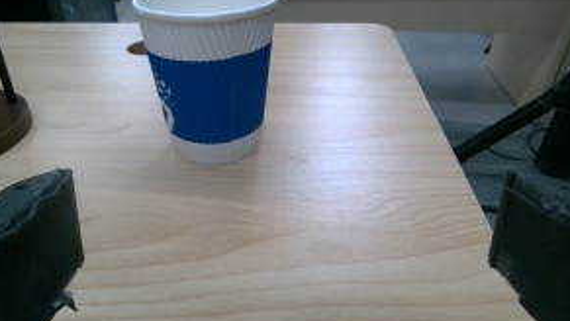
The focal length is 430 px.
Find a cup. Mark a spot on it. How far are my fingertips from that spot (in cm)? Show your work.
Where the fingertips would meet: pixel (283, 185), depth ≈ 11.2 cm
Cup: pixel (210, 69), depth ≈ 21.7 cm
Forward = object depth − fingertip depth = 21.7 − 11.2 = 10.5 cm
Right of the fingertips ≈ -2.9 cm
Down from the fingertips ≈ -5.3 cm
Distance = √(forward² + right² + down²) = √(10.5² + (-2.9)² + (-5.3)²) = 12.1 cm
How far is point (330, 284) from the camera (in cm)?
18.2
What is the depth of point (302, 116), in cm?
30.8
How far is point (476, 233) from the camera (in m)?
0.20
